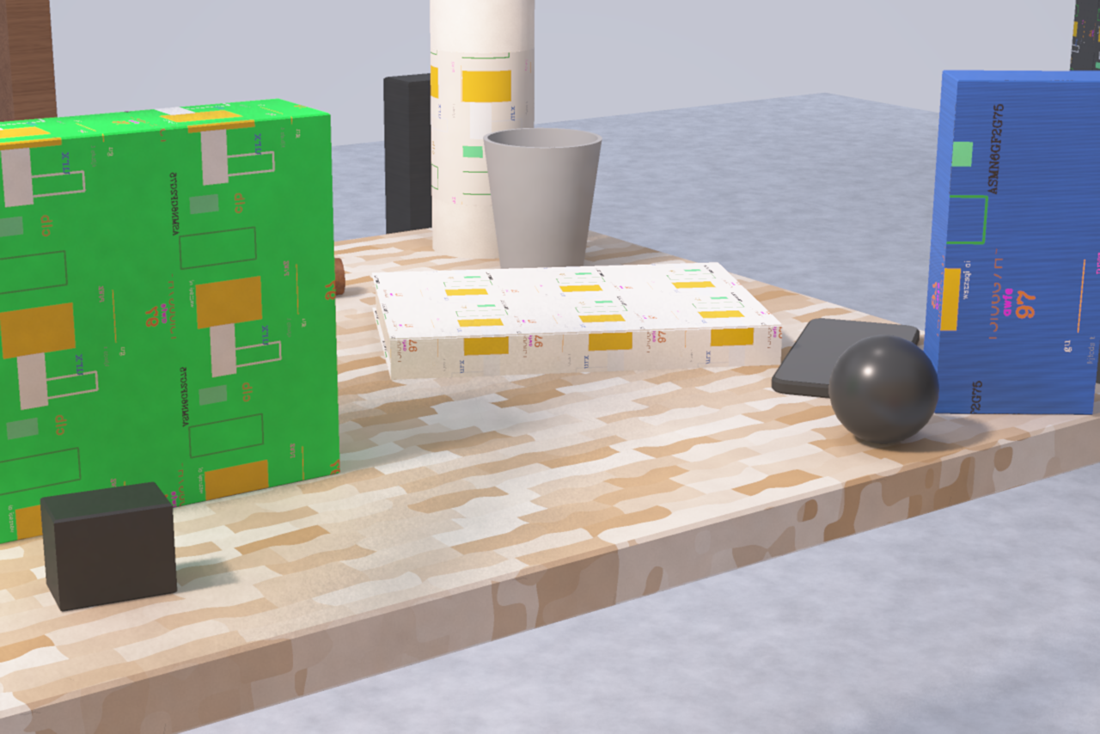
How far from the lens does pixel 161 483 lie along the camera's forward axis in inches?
34.46

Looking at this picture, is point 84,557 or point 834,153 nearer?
point 84,557

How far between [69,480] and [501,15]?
592 millimetres

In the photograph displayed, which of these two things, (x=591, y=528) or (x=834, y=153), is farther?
(x=834, y=153)

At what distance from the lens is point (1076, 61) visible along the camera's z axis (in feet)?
20.096

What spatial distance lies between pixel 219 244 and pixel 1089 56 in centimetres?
560.4

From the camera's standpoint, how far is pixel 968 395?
102.5 centimetres

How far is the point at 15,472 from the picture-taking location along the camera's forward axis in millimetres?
833

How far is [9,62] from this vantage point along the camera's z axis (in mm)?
2631

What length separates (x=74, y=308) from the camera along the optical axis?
0.830m

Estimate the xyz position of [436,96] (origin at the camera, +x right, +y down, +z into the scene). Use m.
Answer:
(-0.083, -0.196, 1.357)

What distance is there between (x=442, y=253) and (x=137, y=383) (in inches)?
21.58

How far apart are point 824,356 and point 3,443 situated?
1.616 feet

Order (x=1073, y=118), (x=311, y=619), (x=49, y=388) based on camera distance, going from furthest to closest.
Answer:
(x=1073, y=118)
(x=49, y=388)
(x=311, y=619)

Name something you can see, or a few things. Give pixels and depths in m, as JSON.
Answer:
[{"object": "ball", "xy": [883, 388], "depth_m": 0.948}, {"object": "cup", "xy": [541, 194], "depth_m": 1.284}]

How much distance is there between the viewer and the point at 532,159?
4.181ft

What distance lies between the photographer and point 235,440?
0.892 m

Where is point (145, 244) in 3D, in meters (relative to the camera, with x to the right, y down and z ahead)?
(-0.182, -0.055, 0.842)
